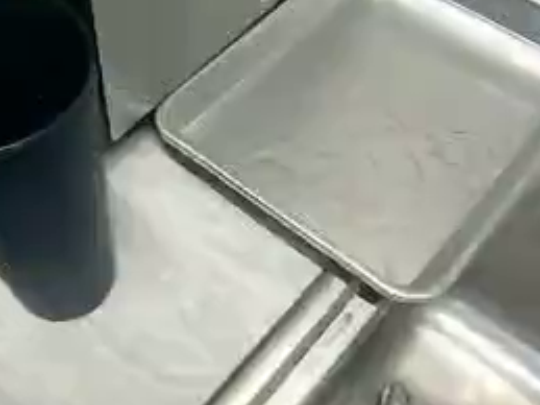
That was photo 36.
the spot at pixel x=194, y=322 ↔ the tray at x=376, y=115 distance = 227 mm
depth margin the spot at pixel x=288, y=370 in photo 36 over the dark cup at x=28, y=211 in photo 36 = 106 mm
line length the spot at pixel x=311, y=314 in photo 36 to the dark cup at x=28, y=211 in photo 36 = 196 mm
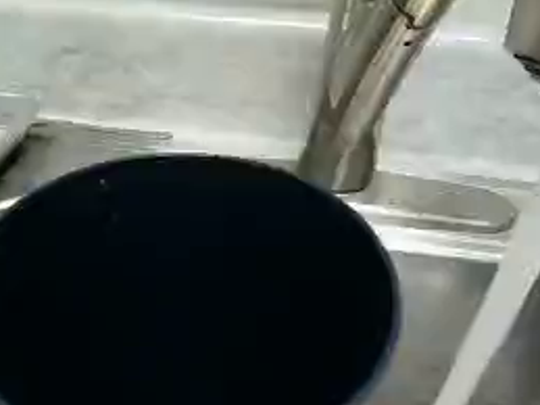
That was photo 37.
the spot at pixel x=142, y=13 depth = 429 mm
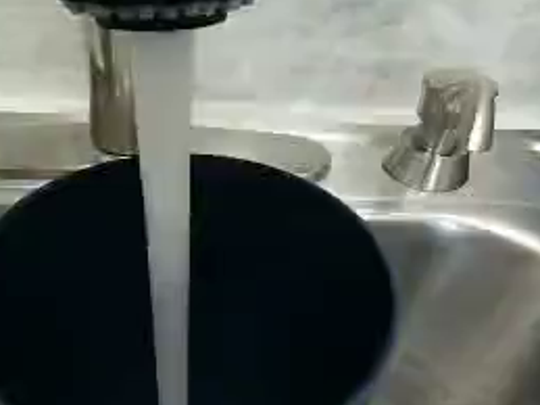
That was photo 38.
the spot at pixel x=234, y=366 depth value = 147 mm
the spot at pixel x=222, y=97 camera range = 406 mm
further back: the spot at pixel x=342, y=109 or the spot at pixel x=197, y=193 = the spot at pixel x=342, y=109
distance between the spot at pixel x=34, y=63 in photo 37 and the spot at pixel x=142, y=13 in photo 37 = 106 mm
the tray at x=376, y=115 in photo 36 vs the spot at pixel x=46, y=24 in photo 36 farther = the tray at x=376, y=115 in photo 36
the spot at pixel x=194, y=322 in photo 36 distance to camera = 312 mm
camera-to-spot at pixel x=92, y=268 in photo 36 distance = 267 mm
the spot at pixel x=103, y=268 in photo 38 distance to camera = 128 mm
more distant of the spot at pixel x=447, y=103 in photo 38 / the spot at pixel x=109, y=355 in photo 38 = the spot at pixel x=447, y=103 in photo 38
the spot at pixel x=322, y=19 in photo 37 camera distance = 433 mm
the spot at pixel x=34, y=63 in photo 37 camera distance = 443 mm
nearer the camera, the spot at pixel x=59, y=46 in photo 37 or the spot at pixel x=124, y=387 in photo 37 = the spot at pixel x=124, y=387 in photo 37
